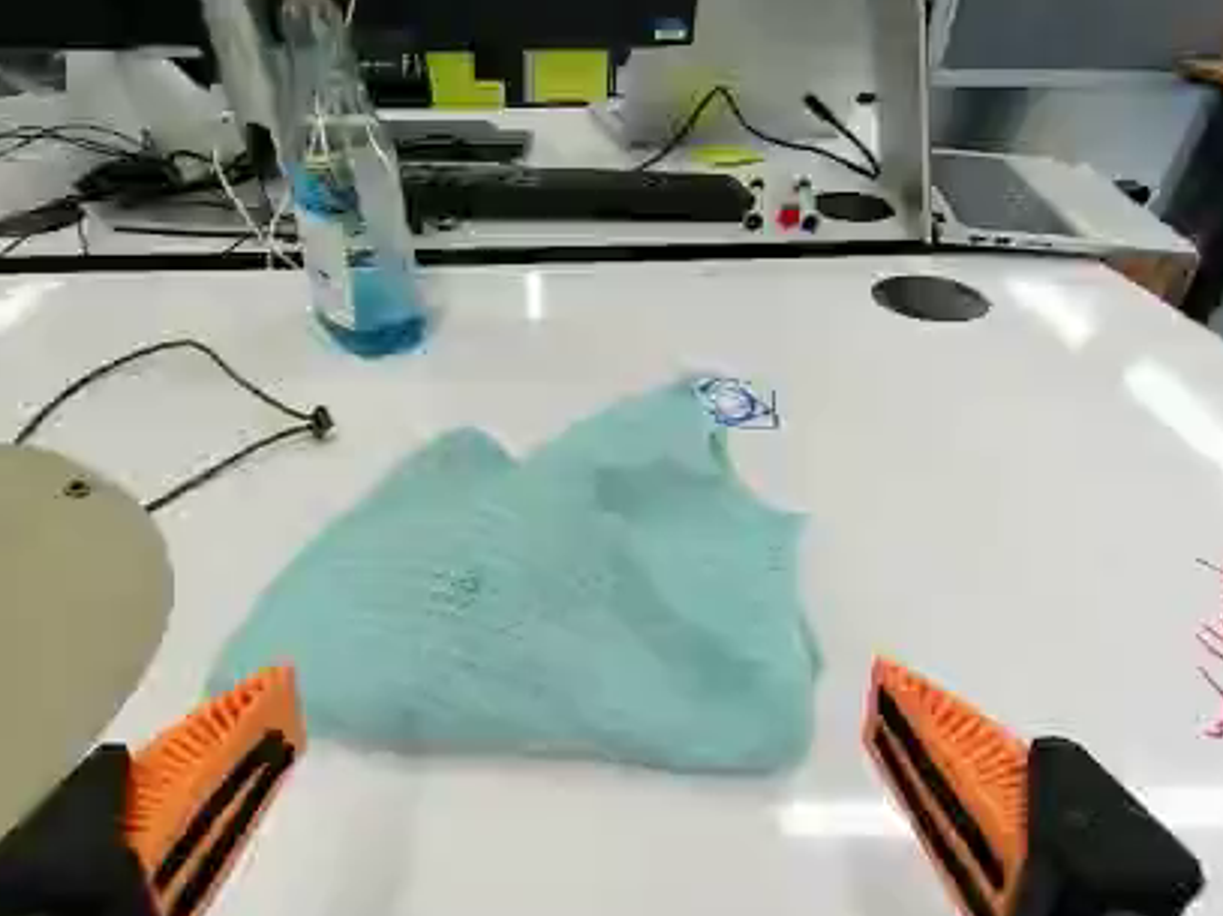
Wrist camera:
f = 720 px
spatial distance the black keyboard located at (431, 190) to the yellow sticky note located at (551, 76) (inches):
6.6
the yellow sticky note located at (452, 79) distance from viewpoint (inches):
28.0
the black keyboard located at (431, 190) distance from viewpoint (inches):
27.3
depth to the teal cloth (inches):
11.5
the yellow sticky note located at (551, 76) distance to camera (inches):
27.9
